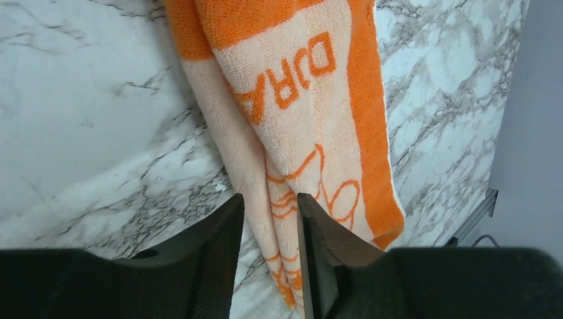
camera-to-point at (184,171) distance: 192 mm
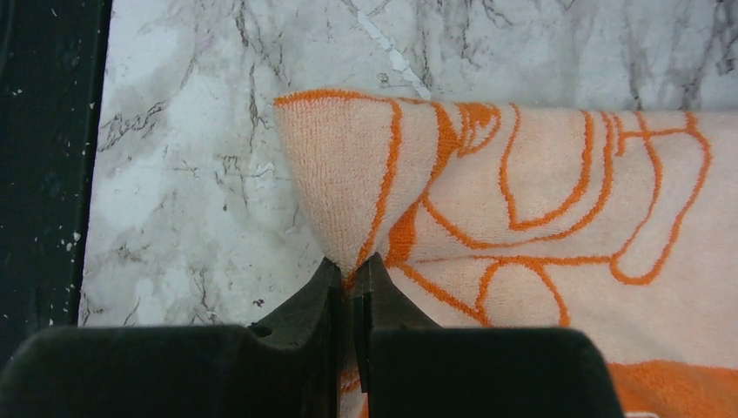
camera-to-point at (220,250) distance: 200 mm
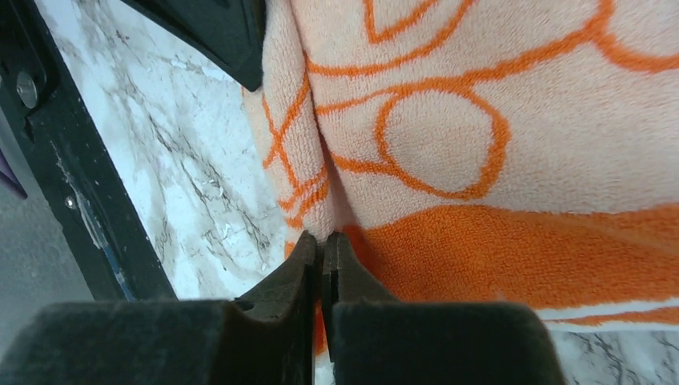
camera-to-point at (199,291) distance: 258 mm
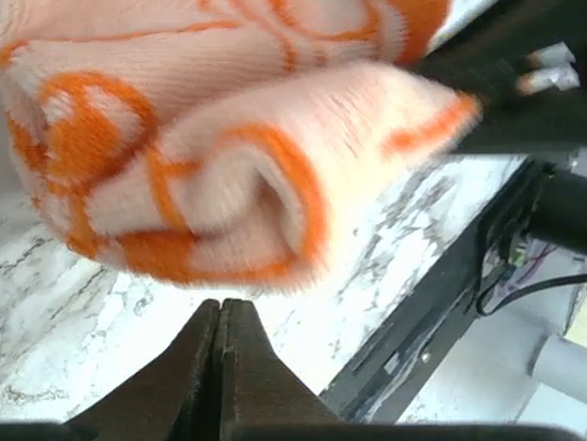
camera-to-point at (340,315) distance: 338 mm
